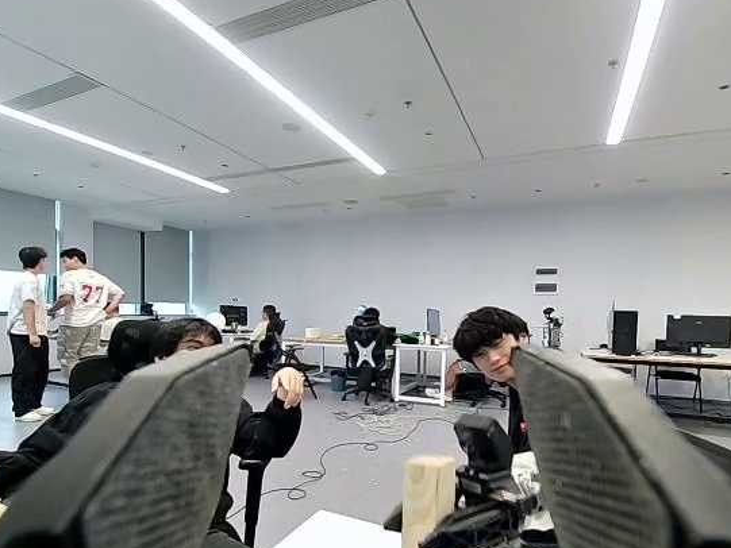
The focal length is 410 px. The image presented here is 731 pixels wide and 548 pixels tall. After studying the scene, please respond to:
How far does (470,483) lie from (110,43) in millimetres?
3201

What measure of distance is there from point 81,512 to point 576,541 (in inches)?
2.94

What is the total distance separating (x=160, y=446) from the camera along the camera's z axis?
6.0cm

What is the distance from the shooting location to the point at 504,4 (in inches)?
89.24

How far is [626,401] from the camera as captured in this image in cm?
6.0

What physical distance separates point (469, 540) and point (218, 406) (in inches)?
11.97

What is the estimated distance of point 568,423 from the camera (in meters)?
0.069

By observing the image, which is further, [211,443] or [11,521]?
[211,443]

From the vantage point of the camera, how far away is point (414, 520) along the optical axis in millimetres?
312

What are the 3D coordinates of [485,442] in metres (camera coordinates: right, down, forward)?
(0.107, 0.149, 0.348)

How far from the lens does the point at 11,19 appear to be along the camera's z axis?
244.6 cm

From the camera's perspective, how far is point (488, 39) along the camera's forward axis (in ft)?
8.243

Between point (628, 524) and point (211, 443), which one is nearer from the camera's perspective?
point (628, 524)

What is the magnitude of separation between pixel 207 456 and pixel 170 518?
0.48 inches

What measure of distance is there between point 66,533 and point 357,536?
772 mm

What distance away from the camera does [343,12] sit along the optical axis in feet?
7.783

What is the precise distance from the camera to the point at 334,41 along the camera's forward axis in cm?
256.3

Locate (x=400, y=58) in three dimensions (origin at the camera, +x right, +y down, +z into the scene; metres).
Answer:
(0.218, -1.316, 2.680)

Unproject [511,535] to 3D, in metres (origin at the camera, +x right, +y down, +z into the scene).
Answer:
(0.118, 0.212, 0.311)
